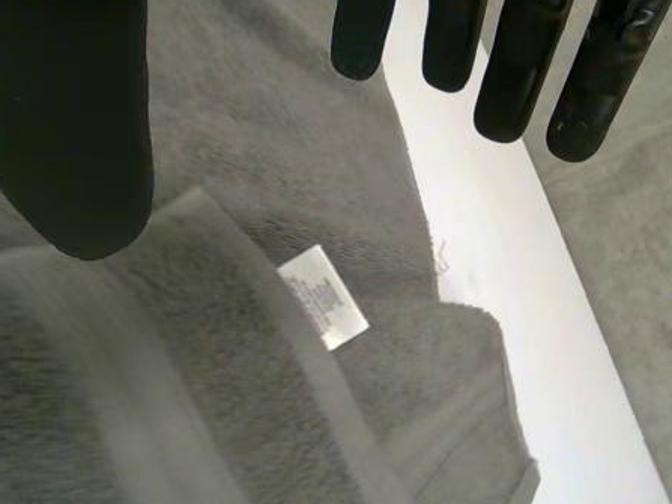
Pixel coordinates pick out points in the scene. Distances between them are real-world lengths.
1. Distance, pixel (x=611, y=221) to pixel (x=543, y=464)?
31.9 cm
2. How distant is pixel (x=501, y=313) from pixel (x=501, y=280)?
3.9 cm
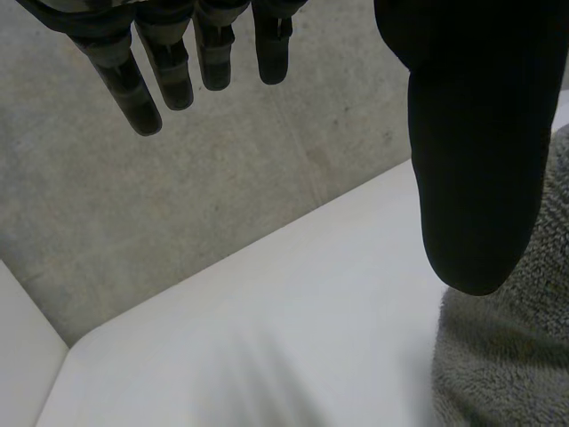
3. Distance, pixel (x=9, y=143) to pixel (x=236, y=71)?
39.9 cm
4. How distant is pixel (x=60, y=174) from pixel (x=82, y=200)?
5.4 cm
